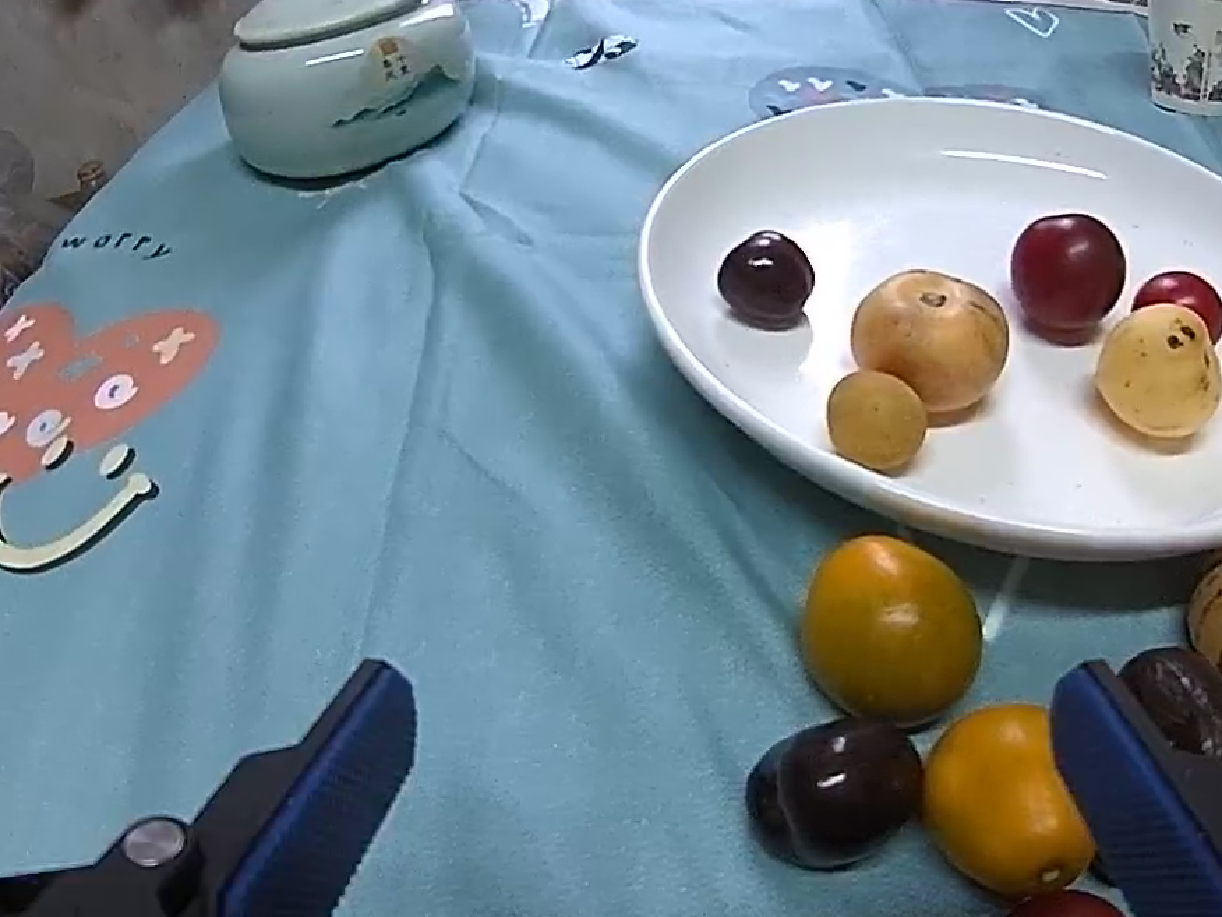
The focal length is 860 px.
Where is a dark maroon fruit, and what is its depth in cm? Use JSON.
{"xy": [765, 277], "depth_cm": 27.0}
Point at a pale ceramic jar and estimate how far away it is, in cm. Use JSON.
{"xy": [353, 63], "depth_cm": 34.1}
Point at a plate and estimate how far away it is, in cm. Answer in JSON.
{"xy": [880, 189], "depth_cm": 34.2}
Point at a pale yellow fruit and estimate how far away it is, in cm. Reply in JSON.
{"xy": [1159, 378], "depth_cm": 22.0}
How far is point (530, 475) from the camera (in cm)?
23.5
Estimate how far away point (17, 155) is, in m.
0.683
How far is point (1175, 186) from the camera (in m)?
0.325
